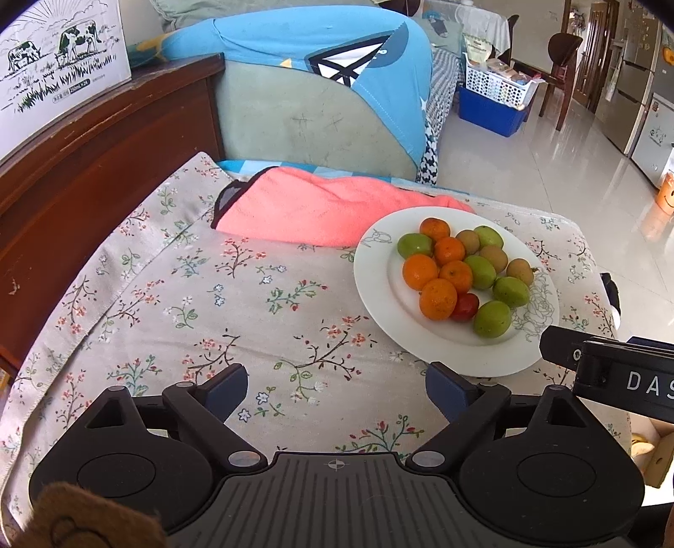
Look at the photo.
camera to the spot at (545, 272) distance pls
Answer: 28.0 cm.
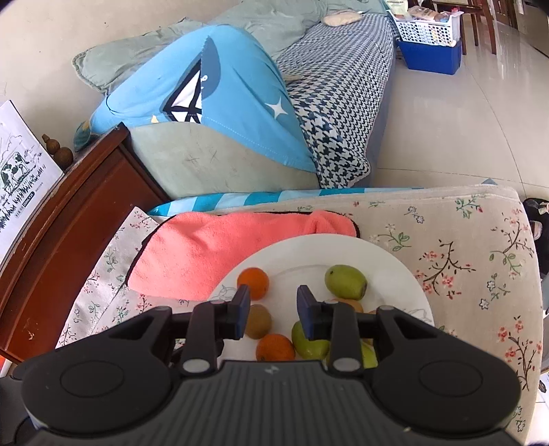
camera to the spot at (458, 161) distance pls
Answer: 63.7 cm.
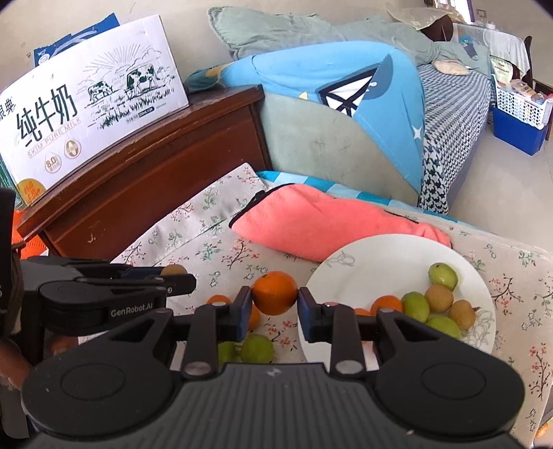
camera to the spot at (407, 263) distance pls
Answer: 26.2 cm.
